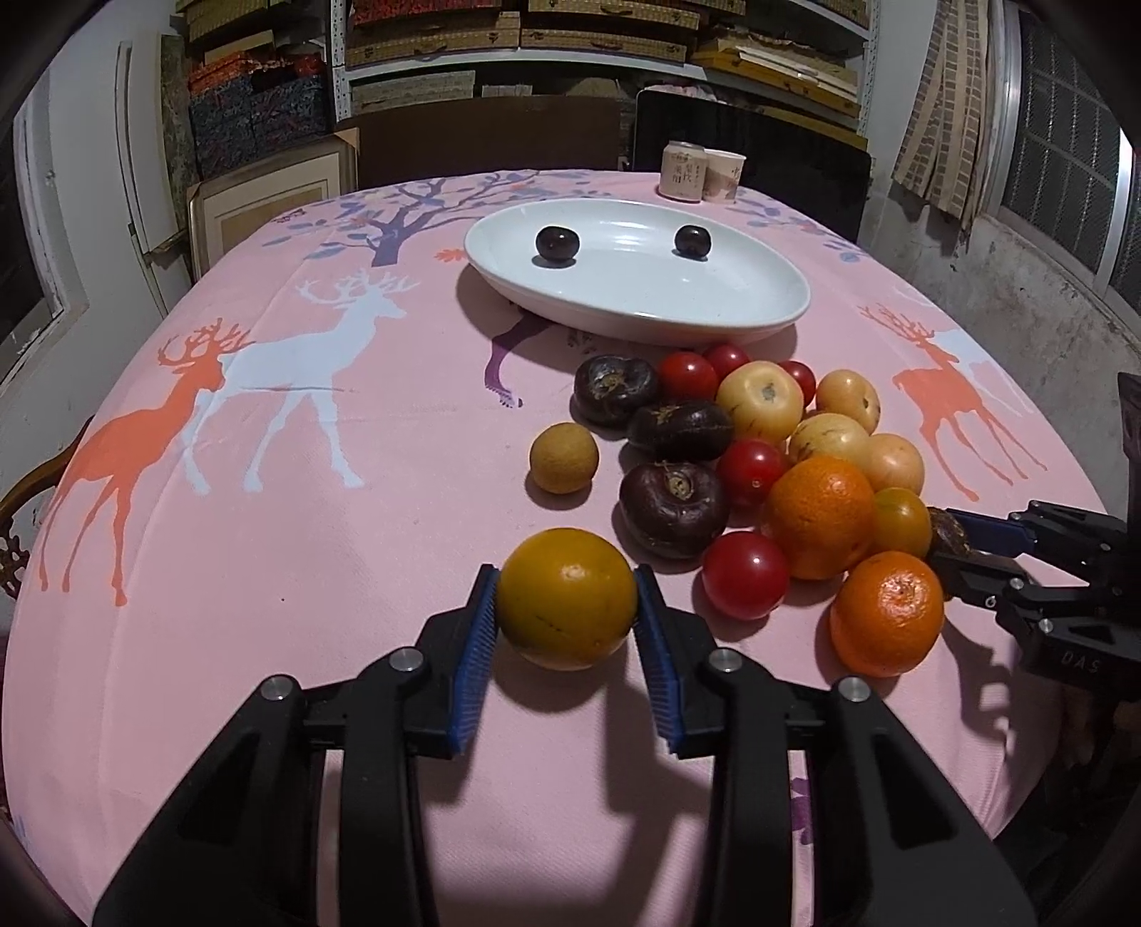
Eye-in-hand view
> Pretend the robot grabs the orange fruit at column 821, row 506 and brings it to the small tan fruit at column 564, row 455. Does the gripper carry it left or right in the frame?
A: left
B: right
A
> Compared with 1 centimetre, is the small tan fruit at column 564, row 455 narrower?
A: Yes
B: No
B
> Pick the brown round fruit at column 846, row 393 as your reference: is the white plate at column 627, row 284 to the left or to the right in the frame?
A: right
B: left
B
> What vertical direction in the picture is the white plate at column 627, row 284 from the orange fruit at column 821, row 506, up or down?
A: down
B: up
B
